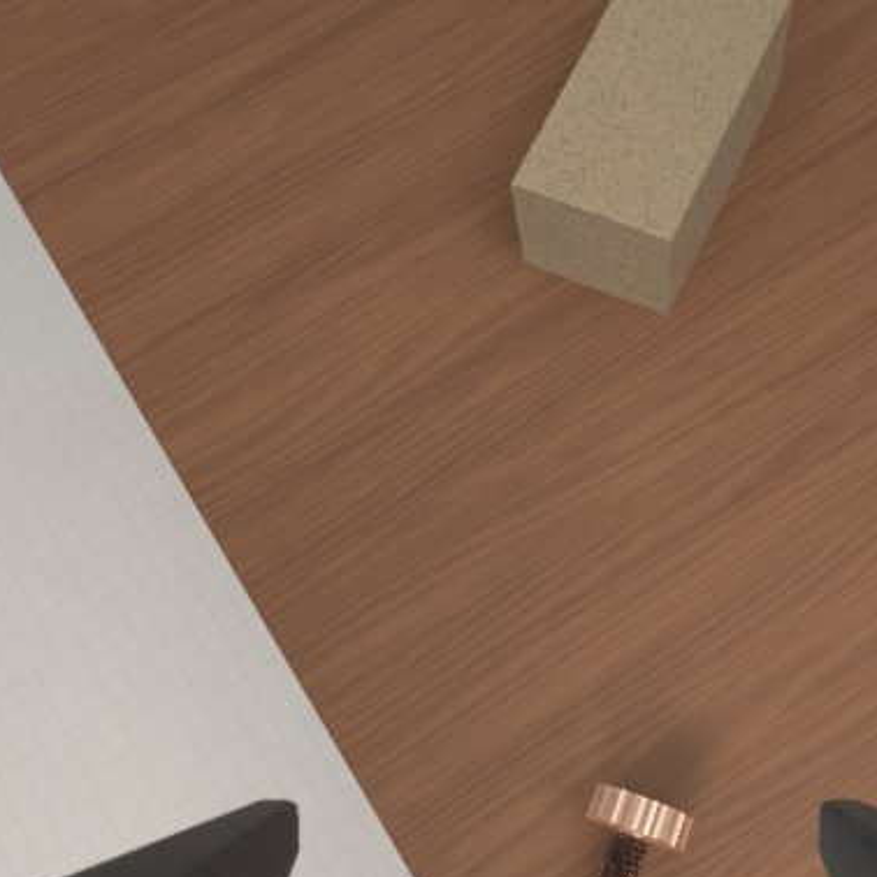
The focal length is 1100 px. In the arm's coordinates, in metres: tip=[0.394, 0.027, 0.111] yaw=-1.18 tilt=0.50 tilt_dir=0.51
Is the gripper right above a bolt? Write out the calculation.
Bolt: at (634, 834)
Going straight down, the gripper lands at: (596, 869)
Gap right in the image ≈ 0.010 m
Gap up in the image ≈ 0.009 m
Image right, in the arm's axes = (cos(yaw), sin(yaw)) = (cos(-1.18), sin(-1.18)) = (0.381, -0.925)
Image up, in the arm's axes = (-sin(yaw), cos(yaw)) = (0.925, 0.381)
Move = gap right × image right + gap up × image up = 0.010 × (0.381, -0.925) + 0.009 × (0.925, 0.381) = (0.012, -0.006) m
Goal = tip + move = (0.394, 0.027) + (0.012, -0.006) = (0.406, 0.021) m
Length of the move = √(0.012² + (-0.006)²) = 0.013 m
Lined up (within 0.02 m)? 0.013 < 0.02, so yes
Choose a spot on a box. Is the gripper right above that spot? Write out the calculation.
Box: at (648, 142)
Going straight down, the gripper lands at: (596, 869)
Gap right in the image ≈ 0.018 m
Gap up in the image ≈ 0.206 m
Image right, in the arm's axes = (cos(yaw), sin(yaw)) = (cos(-1.18), sin(-1.18)) = (0.381, -0.925)
Image up, in the arm's axes = (-sin(yaw), cos(yaw)) = (0.925, 0.381)
Move = gap right × image right + gap up × image up = 0.018 × (0.381, -0.925) + 0.206 × (0.925, 0.381) = (0.197, 0.062) m
Goal = tip + move = (0.394, 0.027) + (0.197, 0.062) = (0.591, 0.089) m
Length of the move = √(0.197² + 0.062²) = 0.207 m
Lined up (within 0.02 m)? 0.207 ≥ 0.02, so no
